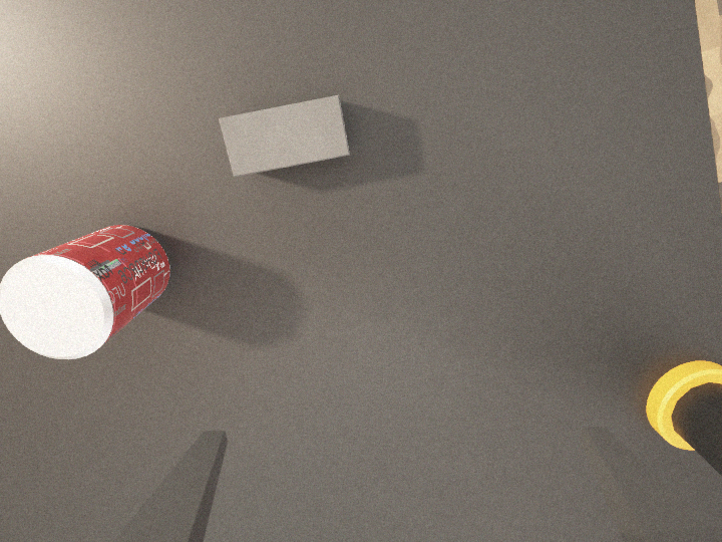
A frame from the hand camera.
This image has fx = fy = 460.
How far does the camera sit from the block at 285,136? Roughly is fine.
32 centimeters.
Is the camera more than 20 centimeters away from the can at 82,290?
Yes.
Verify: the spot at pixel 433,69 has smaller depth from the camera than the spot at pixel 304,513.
Yes.
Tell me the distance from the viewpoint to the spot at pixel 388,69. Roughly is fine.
37 centimeters.
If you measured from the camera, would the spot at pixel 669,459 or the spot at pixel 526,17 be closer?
The spot at pixel 526,17.
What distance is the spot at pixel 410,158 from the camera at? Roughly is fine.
39 centimeters.
